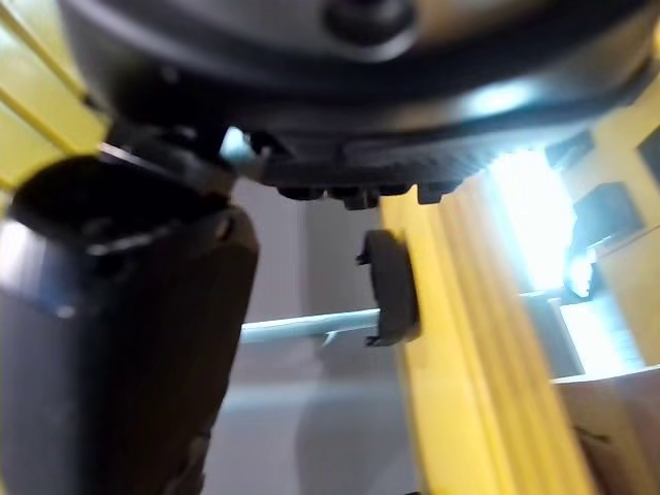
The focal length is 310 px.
- distance from camera to the spot at pixel (294, 292): 78.2 cm
- depth reading for the spot at pixel (310, 340): 74.3 cm
- the spot at pixel (294, 292) distance from the spot at pixel (310, 340): 12.5 cm
- depth order the spot at pixel (339, 367) vs the spot at pixel (226, 319) - farther: the spot at pixel (339, 367)
- line length the spot at pixel (167, 60) to the spot at pixel (310, 85): 2.0 cm
